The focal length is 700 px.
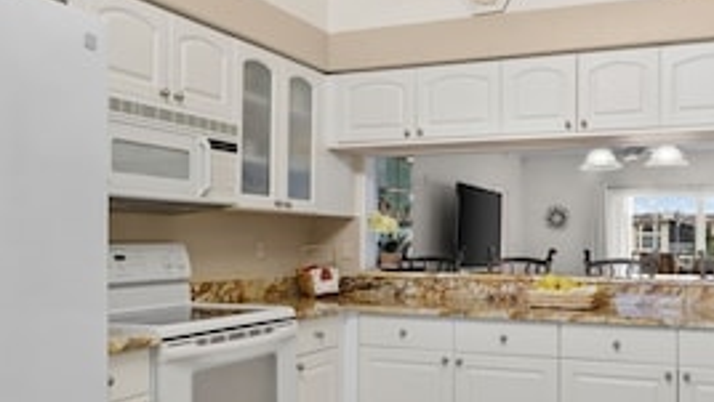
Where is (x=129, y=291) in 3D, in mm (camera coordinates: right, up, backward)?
(-819, -347, -2759)

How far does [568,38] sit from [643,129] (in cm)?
56

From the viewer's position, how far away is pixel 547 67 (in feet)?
10.7

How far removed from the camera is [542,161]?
21.4ft

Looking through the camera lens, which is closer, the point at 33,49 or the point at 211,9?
the point at 33,49

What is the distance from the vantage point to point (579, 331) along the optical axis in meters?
2.82

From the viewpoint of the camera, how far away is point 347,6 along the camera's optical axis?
12.5 feet

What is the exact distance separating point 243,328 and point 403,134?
4.61ft

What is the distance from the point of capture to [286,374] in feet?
9.46

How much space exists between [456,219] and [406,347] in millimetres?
1691

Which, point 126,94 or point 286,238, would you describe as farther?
point 286,238

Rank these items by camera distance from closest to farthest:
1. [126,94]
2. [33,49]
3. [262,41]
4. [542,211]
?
[33,49], [126,94], [262,41], [542,211]

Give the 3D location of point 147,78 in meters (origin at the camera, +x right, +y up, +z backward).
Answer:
(-0.73, 0.43, -2.75)

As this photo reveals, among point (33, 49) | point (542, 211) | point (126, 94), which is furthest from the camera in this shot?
point (542, 211)

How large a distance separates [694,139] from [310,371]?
80.2 inches

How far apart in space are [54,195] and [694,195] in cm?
565

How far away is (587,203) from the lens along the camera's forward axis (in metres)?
6.39

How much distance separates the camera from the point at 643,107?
3.02 meters

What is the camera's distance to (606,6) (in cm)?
314

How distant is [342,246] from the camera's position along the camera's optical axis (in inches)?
157

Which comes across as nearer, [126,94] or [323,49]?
[126,94]

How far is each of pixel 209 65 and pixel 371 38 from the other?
1002mm

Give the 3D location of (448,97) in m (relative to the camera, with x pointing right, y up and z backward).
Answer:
(0.48, 0.51, -3.49)
